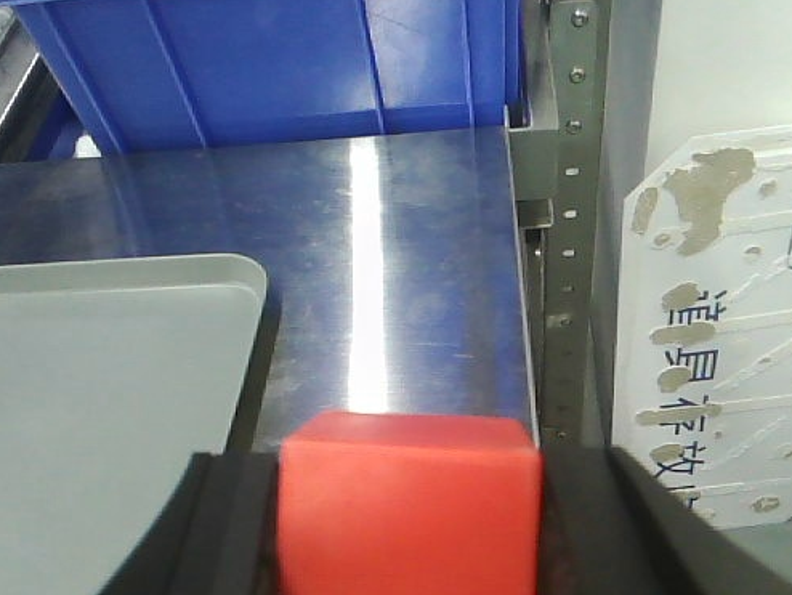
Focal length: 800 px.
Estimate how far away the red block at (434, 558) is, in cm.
9.9
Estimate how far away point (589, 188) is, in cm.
78.9
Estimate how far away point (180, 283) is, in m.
0.475
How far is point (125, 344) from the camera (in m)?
0.446
